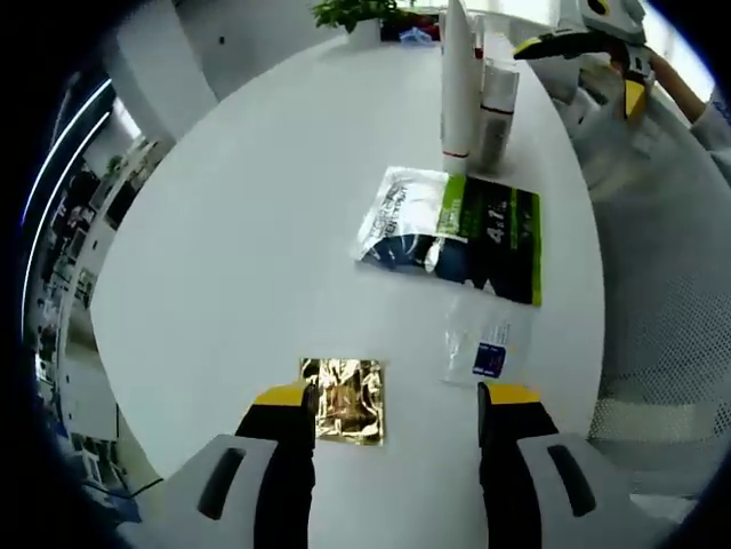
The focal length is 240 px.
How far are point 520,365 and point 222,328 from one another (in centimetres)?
26.0

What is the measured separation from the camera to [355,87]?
0.37 metres

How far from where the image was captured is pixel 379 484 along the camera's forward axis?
0.13m

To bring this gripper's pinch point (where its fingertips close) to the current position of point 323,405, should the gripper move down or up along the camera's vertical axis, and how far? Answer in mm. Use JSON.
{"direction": "down", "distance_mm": 39}

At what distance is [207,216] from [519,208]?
38.9 cm

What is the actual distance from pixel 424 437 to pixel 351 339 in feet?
0.29

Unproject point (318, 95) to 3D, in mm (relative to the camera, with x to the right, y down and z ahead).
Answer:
(-147, -388, 378)

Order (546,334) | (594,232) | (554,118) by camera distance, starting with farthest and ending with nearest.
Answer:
(554,118) > (594,232) > (546,334)

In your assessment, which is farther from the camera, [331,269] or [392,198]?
[392,198]

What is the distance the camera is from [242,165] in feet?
0.99

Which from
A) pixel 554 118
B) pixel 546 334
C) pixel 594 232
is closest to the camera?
pixel 546 334

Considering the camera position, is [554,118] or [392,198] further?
[554,118]

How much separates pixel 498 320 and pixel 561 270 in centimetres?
7.9

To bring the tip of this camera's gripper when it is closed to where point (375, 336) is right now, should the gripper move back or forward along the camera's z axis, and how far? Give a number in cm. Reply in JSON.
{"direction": "forward", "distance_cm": 4.9}

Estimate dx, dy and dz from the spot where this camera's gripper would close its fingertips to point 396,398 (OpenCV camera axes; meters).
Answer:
(0.008, 0.029, 0.029)

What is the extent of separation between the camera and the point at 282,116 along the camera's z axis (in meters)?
0.36

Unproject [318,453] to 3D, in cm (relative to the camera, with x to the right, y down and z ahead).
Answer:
(-5.2, 12.7, 14.1)

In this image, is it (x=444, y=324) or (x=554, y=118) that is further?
(x=554, y=118)

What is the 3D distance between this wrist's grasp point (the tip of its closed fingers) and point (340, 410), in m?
0.06

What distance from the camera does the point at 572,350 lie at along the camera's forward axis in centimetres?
14.5

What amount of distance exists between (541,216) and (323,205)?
0.713 ft

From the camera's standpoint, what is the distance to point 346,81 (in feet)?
1.29

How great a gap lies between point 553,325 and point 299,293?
0.21 m

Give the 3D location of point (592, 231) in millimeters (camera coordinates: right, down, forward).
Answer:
(210, -52, 181)

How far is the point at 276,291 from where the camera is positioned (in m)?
0.20

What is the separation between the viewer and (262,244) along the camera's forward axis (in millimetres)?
224

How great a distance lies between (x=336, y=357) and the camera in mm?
170
